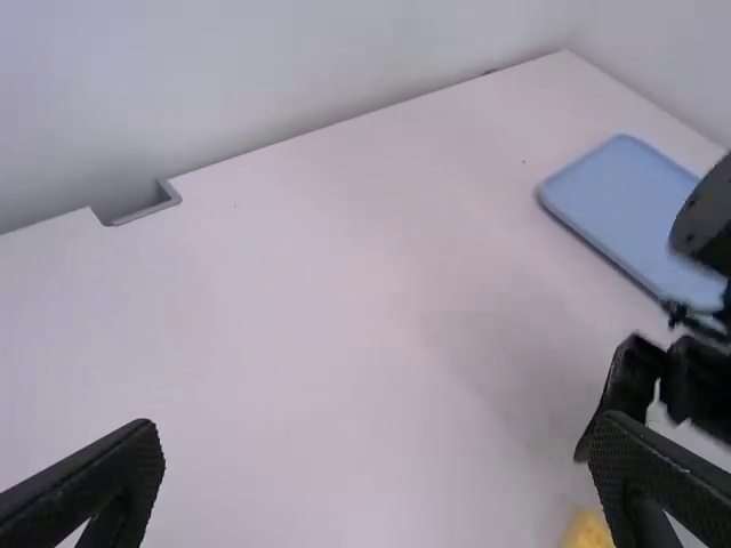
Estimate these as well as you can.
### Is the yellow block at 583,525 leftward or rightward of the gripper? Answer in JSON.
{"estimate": "right"}

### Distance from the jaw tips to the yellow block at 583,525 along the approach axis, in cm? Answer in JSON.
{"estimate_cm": 11.6}

